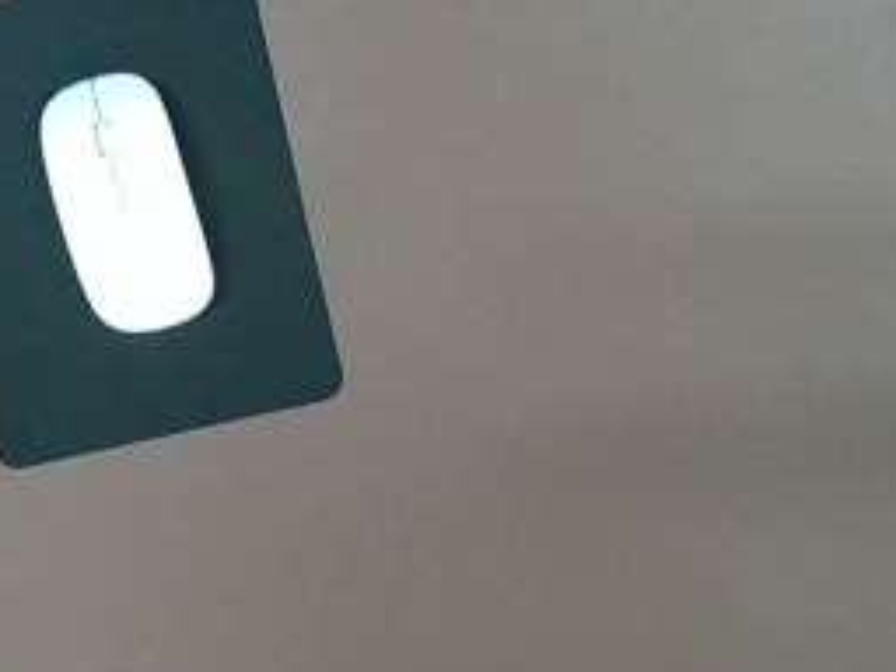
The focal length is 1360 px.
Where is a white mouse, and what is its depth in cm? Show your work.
Pixel: (134, 239)
Edge pixels: (88, 83), (161, 327)
Span in pixels = √((161 - 88)² + (327 - 83)²) = 255 px
Actual span ≈ 11.0 cm
Distance from the camera = focal length × actual span / span in pixels = 1360 × 11.0 / 255 = 58.7 cm
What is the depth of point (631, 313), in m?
0.620
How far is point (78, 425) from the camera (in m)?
0.620
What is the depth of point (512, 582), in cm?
63.8
